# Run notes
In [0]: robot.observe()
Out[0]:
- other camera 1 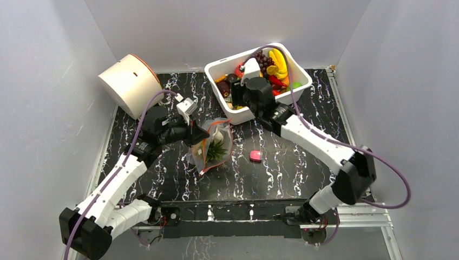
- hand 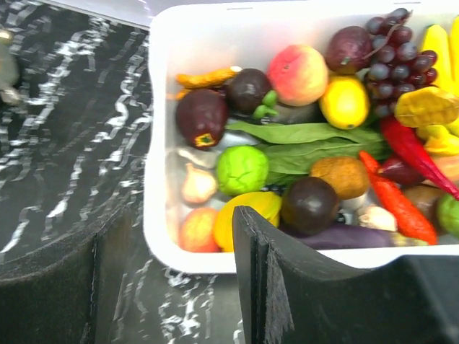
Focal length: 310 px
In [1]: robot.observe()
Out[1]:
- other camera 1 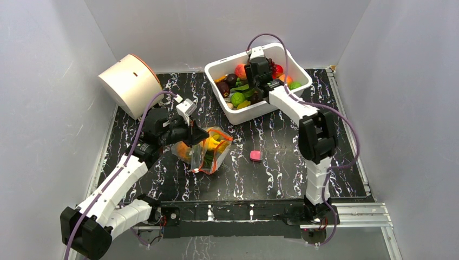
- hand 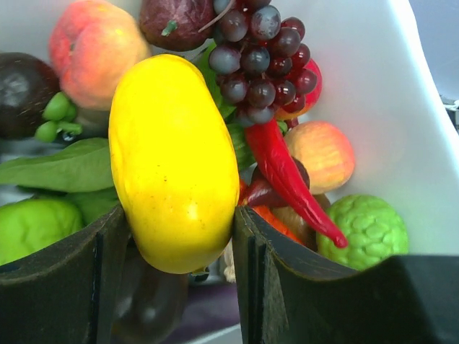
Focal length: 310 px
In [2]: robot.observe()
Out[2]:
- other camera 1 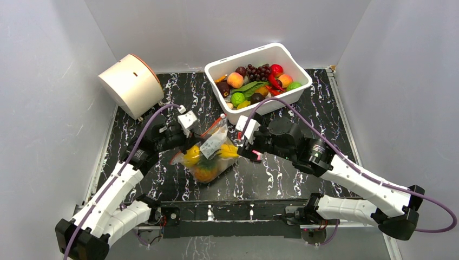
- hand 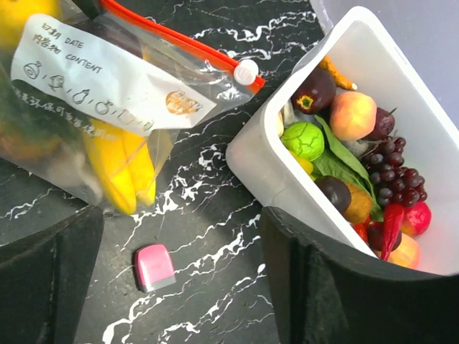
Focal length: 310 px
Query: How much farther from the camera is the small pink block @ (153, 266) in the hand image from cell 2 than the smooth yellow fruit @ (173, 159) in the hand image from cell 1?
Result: 0.249 m.
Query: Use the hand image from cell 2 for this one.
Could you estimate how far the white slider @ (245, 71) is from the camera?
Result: 0.222 m.
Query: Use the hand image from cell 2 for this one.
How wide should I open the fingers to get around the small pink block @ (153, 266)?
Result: 0.047 m.
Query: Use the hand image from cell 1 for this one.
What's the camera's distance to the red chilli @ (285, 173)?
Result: 0.241 m.
